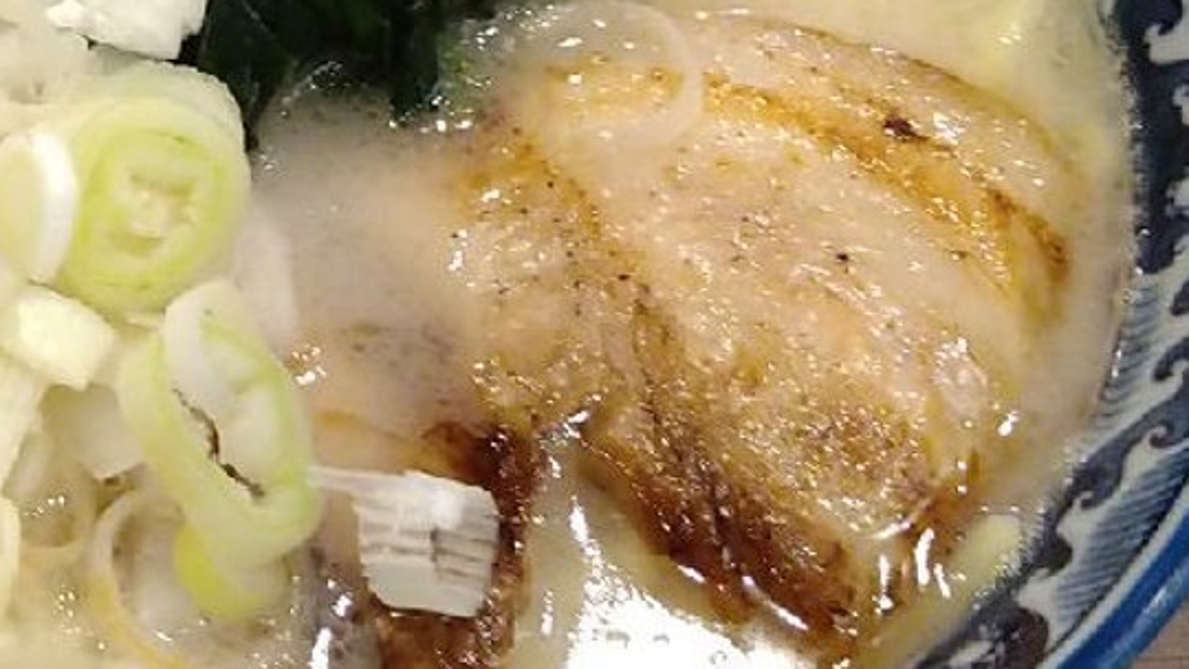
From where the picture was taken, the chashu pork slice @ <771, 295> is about 13.0in away.
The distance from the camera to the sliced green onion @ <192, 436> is 12.3in.
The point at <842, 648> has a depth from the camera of 12.5in.
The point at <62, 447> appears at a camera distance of 12.7in.
